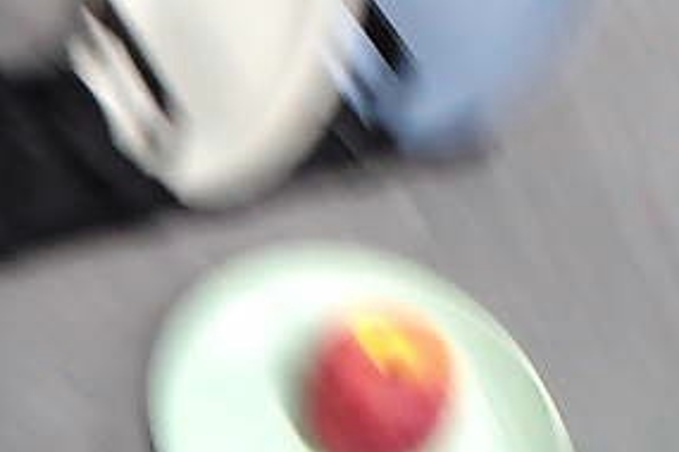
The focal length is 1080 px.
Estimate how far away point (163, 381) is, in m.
0.53
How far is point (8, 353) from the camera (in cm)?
52.6
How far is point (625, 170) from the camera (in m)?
0.68
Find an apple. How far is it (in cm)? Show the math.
Location: (377, 384)
Endpoints: (306, 388), (449, 388)
Span in the image = 449 - 306 = 143 px
Actual span: about 6.6 cm
Distance from the camera = focal length * actual span / span in the image = 1080 * 6.6 / 143 = 49.8 cm
